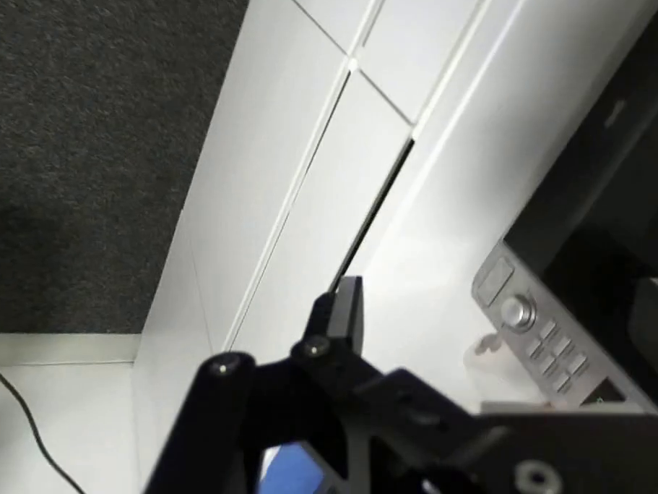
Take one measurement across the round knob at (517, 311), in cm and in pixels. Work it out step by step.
Actual span ≈ 3.6 cm
Edge pixels: (517, 295), (517, 330)
Span in pixels = 330 − 295 = 35 px
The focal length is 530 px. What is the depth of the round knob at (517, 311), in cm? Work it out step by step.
Depth = focal length × actual span ÷ span in pixels = 530 × 3.6 ÷ 35 = 54.5 cm
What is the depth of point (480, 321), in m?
0.70
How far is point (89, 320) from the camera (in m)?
1.60
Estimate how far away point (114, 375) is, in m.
1.58
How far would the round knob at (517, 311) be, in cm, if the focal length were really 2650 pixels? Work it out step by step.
Depth = focal length × actual span ÷ span in pixels = 2650 × 3.6 ÷ 35 = 272.6 cm
